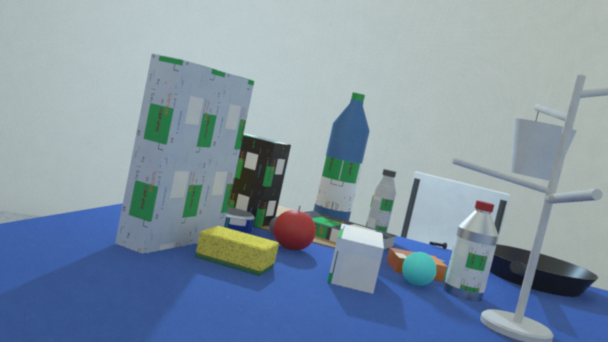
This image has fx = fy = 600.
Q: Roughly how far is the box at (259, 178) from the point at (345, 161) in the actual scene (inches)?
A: 10.1 in
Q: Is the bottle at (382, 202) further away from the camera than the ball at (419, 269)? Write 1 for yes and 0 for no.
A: 1
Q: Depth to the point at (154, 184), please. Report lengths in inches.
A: 32.6 in
